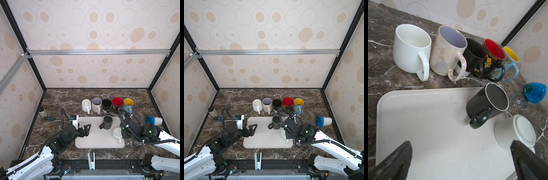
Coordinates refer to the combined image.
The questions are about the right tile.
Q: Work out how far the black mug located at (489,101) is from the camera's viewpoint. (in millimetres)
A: 239mm
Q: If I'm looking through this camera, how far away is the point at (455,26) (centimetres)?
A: 59.2cm
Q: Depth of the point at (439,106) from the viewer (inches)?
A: 11.1in
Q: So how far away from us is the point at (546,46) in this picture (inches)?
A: 23.1in
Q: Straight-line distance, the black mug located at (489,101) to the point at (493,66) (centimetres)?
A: 18.6cm
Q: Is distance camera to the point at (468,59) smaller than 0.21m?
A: no
